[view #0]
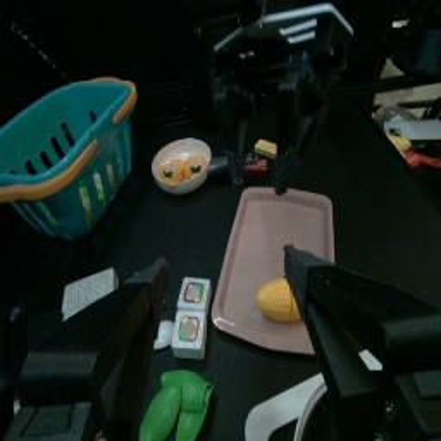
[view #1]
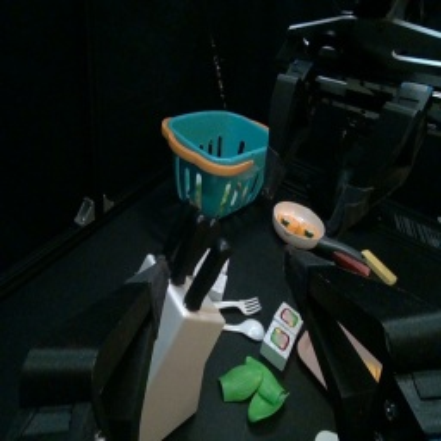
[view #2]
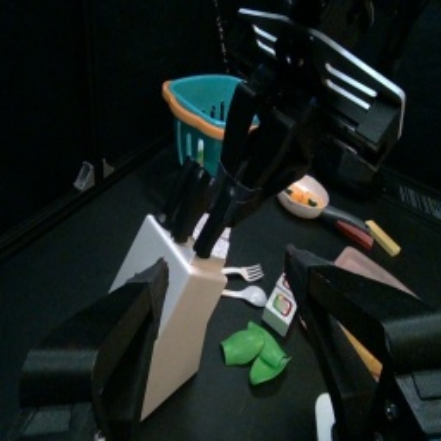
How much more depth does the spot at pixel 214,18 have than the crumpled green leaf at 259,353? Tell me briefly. by 0.407 meters
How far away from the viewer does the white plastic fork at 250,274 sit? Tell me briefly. Around 0.430 meters.
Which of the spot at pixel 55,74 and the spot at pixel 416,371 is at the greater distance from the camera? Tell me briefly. Looks like the spot at pixel 55,74.
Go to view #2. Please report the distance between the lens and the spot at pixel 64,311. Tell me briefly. Roughly 0.333 meters.
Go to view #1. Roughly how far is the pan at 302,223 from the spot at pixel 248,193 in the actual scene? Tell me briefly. roughly 0.138 meters
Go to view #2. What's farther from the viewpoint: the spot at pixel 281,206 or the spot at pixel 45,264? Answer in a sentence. I'd go with the spot at pixel 281,206.
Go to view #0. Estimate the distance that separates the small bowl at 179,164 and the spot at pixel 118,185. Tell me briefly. roughly 0.124 meters
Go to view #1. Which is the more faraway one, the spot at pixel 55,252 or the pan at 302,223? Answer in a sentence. It would be the pan at 302,223.
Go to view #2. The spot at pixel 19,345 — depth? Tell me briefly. Around 0.297 meters.
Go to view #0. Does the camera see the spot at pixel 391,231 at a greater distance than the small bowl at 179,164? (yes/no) No
